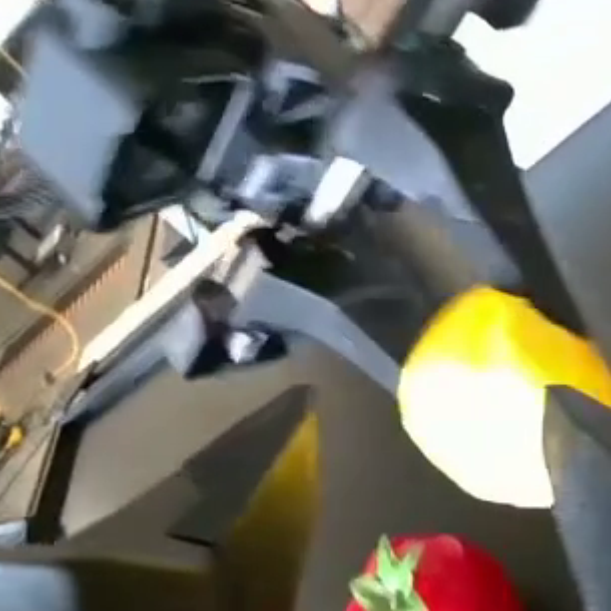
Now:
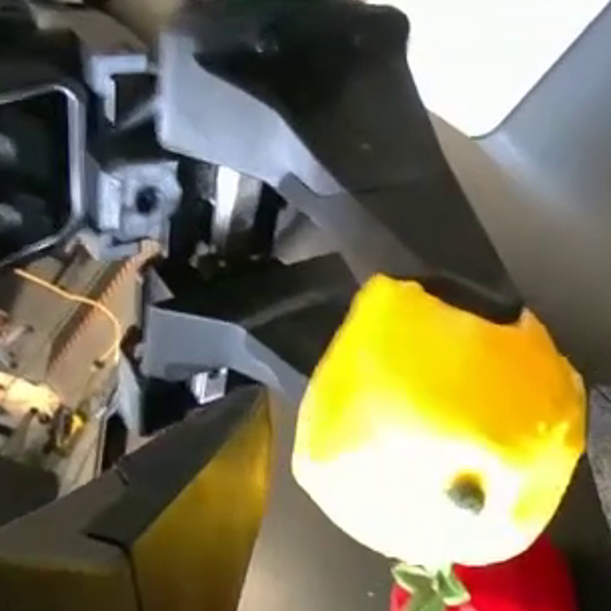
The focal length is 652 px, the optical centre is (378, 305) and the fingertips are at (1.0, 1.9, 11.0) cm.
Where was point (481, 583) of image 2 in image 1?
[442, 601]
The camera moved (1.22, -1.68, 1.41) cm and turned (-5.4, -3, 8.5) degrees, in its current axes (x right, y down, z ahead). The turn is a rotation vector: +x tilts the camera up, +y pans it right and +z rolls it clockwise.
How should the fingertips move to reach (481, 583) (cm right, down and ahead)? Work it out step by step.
Match in image 1: (442, 601)
Lens distortion: small
Corrected for the turn = (442, 601) rotated by (5.4, 3, -8.5) degrees = (511, 517)
Shift in y = 517 − 583 = -66 px
Pixels from centre = 517 − 305 = 212 px
Depth = (focal length × move down − pixels from centre × move ahead) / shift = (652 × (-1.68) − 212 × 1.41) / (-66) = (-1095.36 − 298.92) / (-66) = -1394.28 / (-66) = 21.1 cm
Right of the camera = (x − centre x) × depth / focal length = (481 − 378) × 21.1 / 652 = 3.3 cm
Down from the camera = (y − centre y) × depth / focal length = (583 − 305) × 21.1 / 652 = 9.0 cm
Offset = (right, down, depth) − fingertips = (3.3, 9.0, 21.1) − (1.0, 1.9, 11.0) = (2.3, 7.1, 10.1) cm
Between the fingers? no
